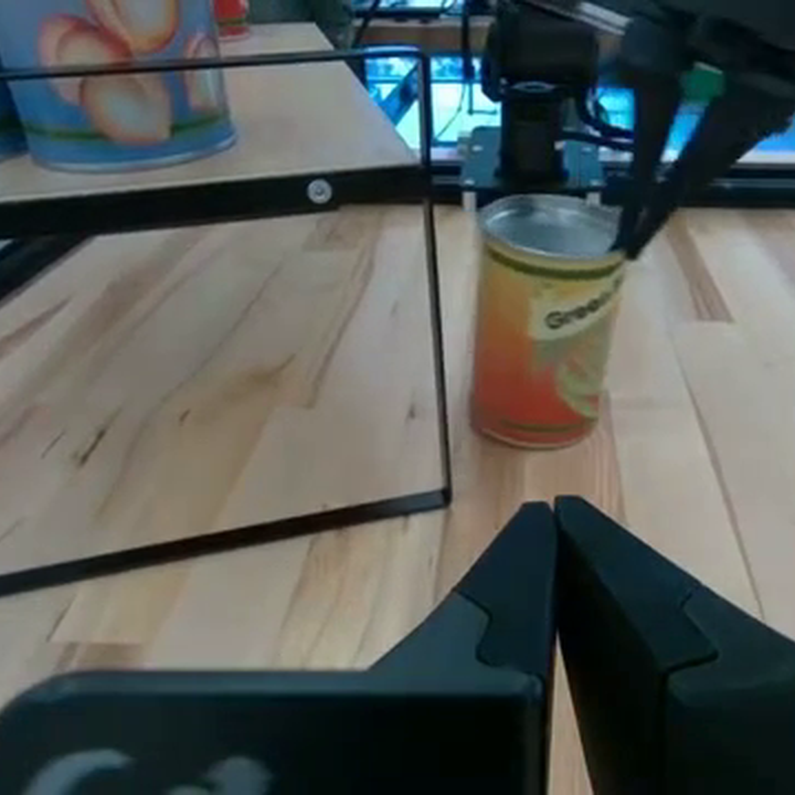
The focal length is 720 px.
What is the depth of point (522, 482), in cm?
32.6
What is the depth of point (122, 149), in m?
0.222
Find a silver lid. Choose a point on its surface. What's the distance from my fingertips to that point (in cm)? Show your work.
Where the fingertips would meet: pixel (548, 529), depth ≈ 11.0 cm
Silver lid: pixel (555, 228), depth ≈ 31.8 cm
Ahead = object depth - fingertip depth = 31.8 - 11.0 = 20.8 cm
Right of the fingertips ≈ 2.3 cm
Down from the fingertips ≈ -9.7 cm
Straight-line distance = √(ahead² + right² + down²) = √(20.8² + 2.3² + (-9.7)²) = 23.1 cm
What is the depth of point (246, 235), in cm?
57.2
